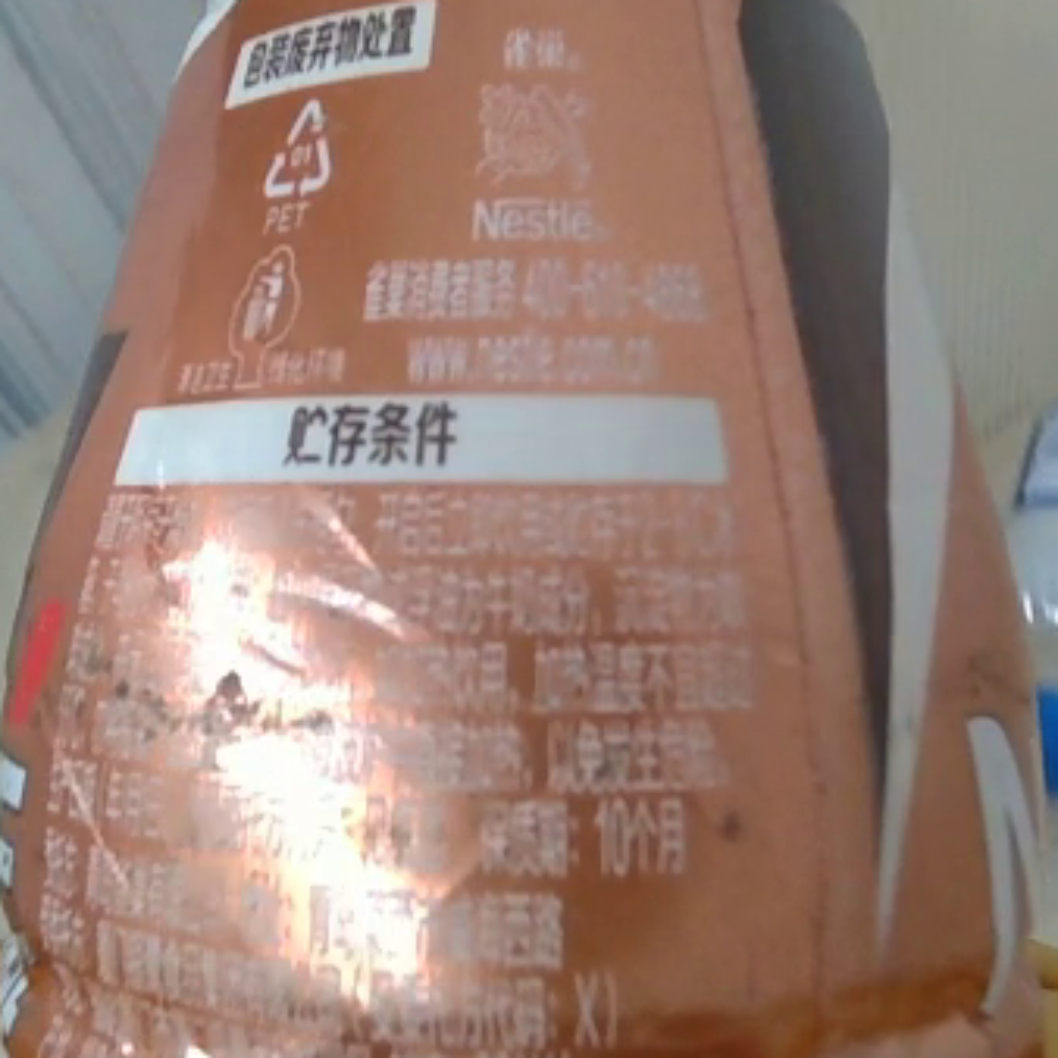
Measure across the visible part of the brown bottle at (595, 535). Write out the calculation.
Physical size ≈ 5.0 cm
Endpoints: (39, 535), (1000, 535)
Apparent size = 1000 - 39 = 961 px
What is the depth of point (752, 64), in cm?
6.1
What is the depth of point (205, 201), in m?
0.065
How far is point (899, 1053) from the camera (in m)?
0.052
